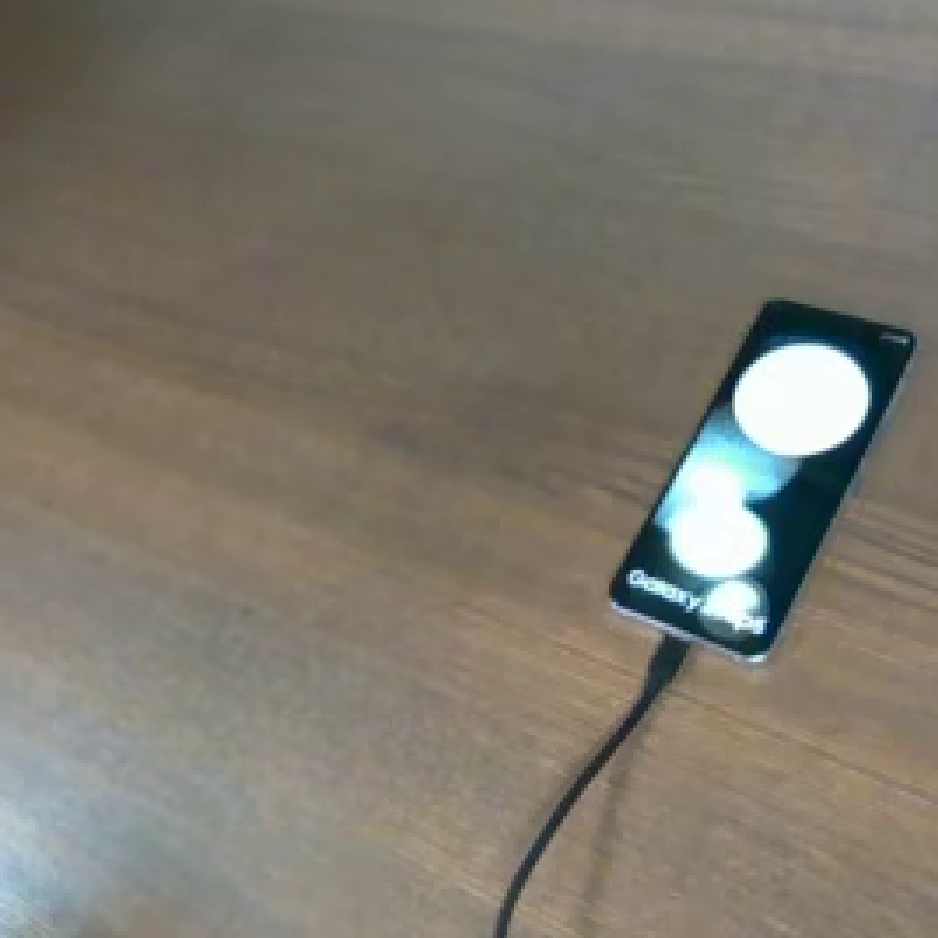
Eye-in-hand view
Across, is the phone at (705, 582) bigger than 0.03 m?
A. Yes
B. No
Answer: A.
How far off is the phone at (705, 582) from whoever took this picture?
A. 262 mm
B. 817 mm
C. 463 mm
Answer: C.
